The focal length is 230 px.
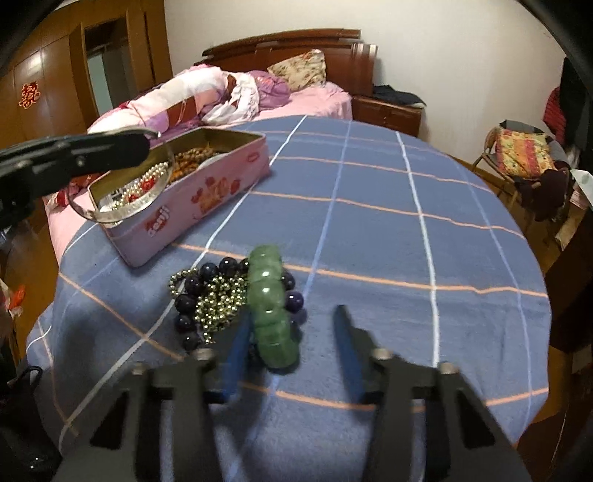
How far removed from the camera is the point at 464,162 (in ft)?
4.853

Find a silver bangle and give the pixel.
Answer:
(122,208)

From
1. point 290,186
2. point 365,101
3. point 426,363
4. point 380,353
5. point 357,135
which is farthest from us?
point 365,101

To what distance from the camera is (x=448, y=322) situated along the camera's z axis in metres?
0.120

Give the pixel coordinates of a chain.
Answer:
(222,297)

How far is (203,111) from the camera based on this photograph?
900 millimetres

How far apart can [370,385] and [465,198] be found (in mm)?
261

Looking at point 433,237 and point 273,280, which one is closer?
point 273,280

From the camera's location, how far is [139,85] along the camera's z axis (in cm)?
173.4

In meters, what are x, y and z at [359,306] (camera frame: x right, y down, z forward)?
(0.046, 0.034, 0.140)

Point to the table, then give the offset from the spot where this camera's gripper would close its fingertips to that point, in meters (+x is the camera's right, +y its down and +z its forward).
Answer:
(426, 208), offset (0.143, -0.084, 0.074)

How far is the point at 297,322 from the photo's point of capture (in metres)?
0.136

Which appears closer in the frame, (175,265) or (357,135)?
(175,265)

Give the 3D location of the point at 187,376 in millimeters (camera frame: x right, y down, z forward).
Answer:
(-35, 42, 64)

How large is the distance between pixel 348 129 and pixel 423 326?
1.140ft

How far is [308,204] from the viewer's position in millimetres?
215

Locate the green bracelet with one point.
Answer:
[269, 304]

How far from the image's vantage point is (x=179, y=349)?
12.3 centimetres

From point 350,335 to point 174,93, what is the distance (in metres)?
1.130

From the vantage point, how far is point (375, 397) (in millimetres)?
61

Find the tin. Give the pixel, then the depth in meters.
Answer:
(208,197), 0.205 meters

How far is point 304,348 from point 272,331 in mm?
32
